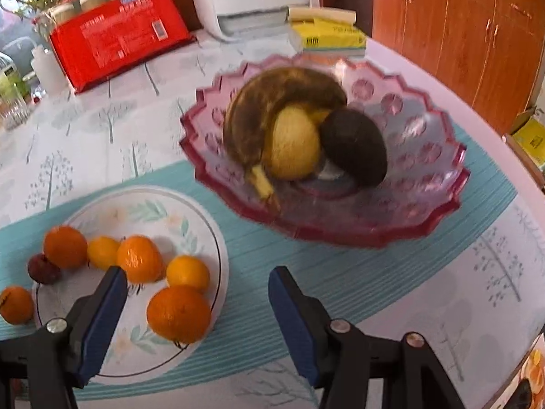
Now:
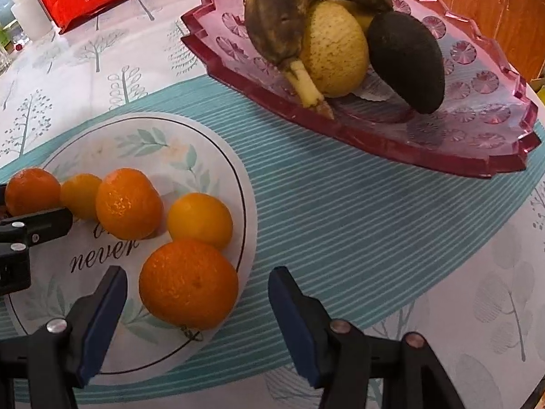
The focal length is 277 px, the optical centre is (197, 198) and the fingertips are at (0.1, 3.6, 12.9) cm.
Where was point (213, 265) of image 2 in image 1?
[194, 301]
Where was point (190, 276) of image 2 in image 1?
[179, 305]
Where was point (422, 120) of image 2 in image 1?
[366, 192]
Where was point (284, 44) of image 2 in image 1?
[247, 156]
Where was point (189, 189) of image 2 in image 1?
[182, 251]
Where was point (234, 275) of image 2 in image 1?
[210, 309]
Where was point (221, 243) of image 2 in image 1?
[201, 289]
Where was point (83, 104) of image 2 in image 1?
[100, 172]
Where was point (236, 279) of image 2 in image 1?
[211, 312]
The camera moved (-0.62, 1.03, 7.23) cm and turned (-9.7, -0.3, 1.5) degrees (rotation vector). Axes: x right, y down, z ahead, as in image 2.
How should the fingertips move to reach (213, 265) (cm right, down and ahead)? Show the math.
In image 1: (194, 301)
Lens distortion: small
Corrected for the turn = (194, 301) rotated by (9.7, 0.3, -1.5) degrees = (198, 250)
Disparity in x = 198 - 213 = -15 px
Pixels from centre = 198 - 197 = 1 px
Depth = (focal length * move right - pixels from centre * move ahead) / disparity = (277 * (-0.62) - 1 * 7.23) / (-15) = (-171.74 - 7.23) / (-15) = -178.97 / (-15) = 11.9 cm
Right of the camera = (x - centre x) * depth / focal length = (213 - 197) * 11.9 / 277 = 0.7 cm
Down from the camera = (y - centre y) * depth / focal length = (265 - 198) * 11.9 / 277 = 2.9 cm
From the fingertips = (right, down, depth) - fingertips = (0.7, 2.9, 11.9) - (0.1, 3.6, 12.9) = (0.6, -0.7, -1.0) cm
Between the fingers? yes
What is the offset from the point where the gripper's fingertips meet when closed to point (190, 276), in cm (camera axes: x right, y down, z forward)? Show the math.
In image 1: (179, 305)
Lens distortion: too large to triangulate
Depth ≈ 10.9 cm
Right of the camera = (x - centre x) * depth / focal length = (190 - 197) * 10.9 / 277 = -0.3 cm
Down from the camera = (y - centre y) * depth / focal length = (276 - 198) * 10.9 / 277 = 3.1 cm
From the fingertips = (right, down, depth) - fingertips = (-0.3, 3.1, 10.9) - (0.1, 3.6, 12.9) = (-0.4, -0.5, -2.0) cm
Between the fingers? yes
